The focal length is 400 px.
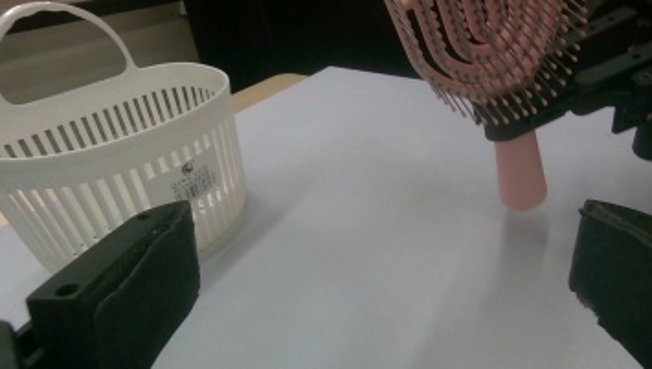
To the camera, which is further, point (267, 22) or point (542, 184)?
point (267, 22)

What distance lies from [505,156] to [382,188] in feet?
0.41

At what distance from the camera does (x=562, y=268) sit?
0.24m

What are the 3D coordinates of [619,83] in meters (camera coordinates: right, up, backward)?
(0.134, 0.046, -0.176)

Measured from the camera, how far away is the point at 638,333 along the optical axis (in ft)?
0.23

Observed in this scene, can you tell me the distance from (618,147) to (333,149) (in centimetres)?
26.9

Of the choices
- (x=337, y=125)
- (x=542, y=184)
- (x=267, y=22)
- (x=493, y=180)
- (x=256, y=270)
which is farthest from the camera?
(x=267, y=22)

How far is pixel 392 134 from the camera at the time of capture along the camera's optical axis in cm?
41.6

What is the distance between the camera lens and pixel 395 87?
529 millimetres

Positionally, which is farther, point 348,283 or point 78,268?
point 348,283

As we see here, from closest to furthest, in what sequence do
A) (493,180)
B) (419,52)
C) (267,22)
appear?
(419,52) < (493,180) < (267,22)

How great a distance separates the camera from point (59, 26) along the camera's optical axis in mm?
1302

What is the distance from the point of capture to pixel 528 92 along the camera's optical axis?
0.18 metres

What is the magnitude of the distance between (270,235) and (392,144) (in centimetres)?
16.8

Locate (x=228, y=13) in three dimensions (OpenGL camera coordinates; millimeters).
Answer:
(-327, 576, -1365)

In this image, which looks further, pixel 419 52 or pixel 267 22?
pixel 267 22

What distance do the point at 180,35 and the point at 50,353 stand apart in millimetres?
1810

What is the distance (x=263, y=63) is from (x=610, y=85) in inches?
56.57

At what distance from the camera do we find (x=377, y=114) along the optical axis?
459mm

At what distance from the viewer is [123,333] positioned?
0.07 metres

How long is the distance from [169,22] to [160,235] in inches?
69.23

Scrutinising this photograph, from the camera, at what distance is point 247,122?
18.45 inches

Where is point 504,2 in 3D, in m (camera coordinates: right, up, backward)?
(0.073, 0.075, -0.162)
